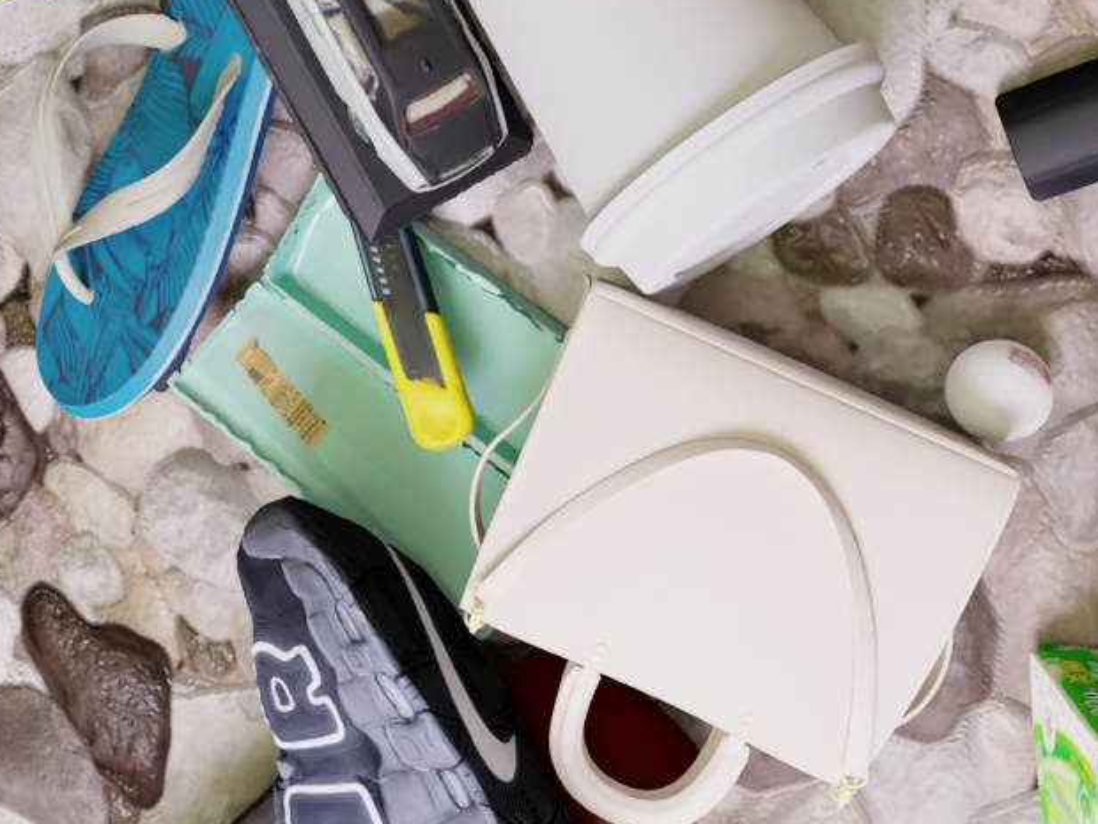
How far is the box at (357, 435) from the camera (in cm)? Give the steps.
Opposite edges: (186, 359), (472, 568)
Actual size ≈ 16.0 cm
Size in pixels = sqrt((472 - 186)^2 + (568 - 359)^2) = 354 px
Focal length ≈ 1630 px
Depth = focal length * actual size / size in pixels = 1630 * 16.0 / 354 = 73.7 cm
